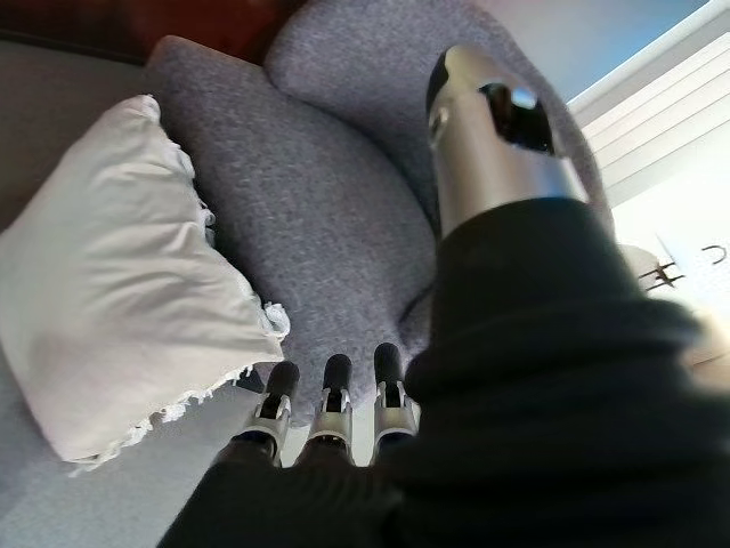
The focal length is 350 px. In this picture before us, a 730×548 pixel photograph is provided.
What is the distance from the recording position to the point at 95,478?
1.709 feet

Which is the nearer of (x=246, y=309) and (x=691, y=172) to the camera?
(x=246, y=309)

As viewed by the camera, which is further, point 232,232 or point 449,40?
point 449,40

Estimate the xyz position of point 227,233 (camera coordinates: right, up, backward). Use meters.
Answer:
(-0.189, 0.067, -0.486)

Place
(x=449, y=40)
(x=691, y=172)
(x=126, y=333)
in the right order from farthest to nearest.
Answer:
(x=691, y=172), (x=449, y=40), (x=126, y=333)

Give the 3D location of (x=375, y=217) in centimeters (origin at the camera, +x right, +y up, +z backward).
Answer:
(2.4, 12.5, -68.2)

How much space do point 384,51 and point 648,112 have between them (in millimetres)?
1213

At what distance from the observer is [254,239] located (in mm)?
477

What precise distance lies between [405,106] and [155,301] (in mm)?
683

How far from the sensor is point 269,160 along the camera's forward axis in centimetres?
52.7

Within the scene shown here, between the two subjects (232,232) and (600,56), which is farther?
(600,56)

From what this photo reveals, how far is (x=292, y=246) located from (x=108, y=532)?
490 mm

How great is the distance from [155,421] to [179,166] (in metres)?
0.434

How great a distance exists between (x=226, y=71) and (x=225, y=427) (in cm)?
63.3

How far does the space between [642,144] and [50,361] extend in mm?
1868

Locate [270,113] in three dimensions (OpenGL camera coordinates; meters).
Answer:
(-0.154, 0.279, -0.583)

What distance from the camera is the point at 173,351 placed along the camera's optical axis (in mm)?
405

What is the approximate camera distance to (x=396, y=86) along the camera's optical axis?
771 millimetres

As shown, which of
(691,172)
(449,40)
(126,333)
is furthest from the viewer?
(691,172)

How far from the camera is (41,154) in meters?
0.680

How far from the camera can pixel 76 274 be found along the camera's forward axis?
406 millimetres

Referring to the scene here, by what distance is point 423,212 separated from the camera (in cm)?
90.2

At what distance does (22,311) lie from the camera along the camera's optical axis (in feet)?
1.431
